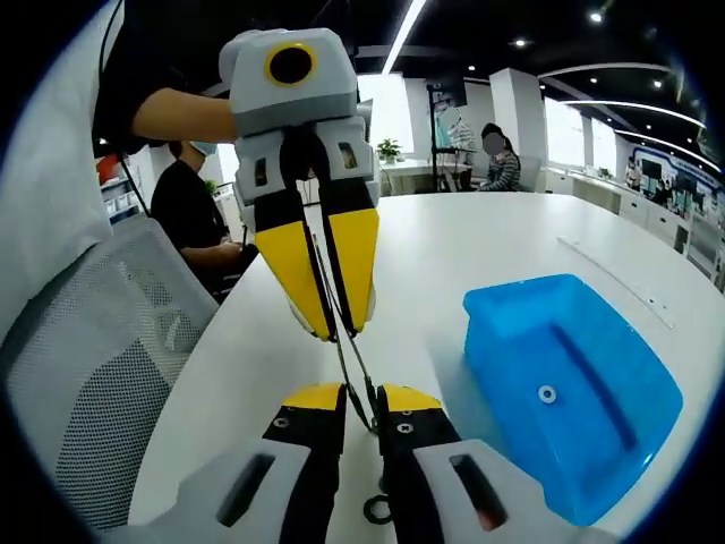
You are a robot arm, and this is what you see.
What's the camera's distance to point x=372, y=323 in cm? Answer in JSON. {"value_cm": 22.2}
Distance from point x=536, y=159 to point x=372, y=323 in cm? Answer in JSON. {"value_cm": 233.7}
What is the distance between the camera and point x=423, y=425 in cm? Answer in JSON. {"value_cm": 7.0}
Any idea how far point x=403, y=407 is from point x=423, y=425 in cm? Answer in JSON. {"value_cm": 1.6}
